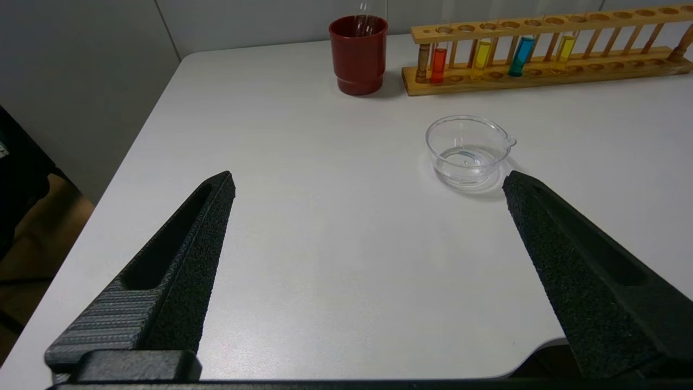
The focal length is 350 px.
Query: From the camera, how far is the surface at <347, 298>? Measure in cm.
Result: 29.8 cm
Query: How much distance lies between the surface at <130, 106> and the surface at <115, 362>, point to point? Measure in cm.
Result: 86.3 cm
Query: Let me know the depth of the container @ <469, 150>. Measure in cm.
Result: 41.4 cm
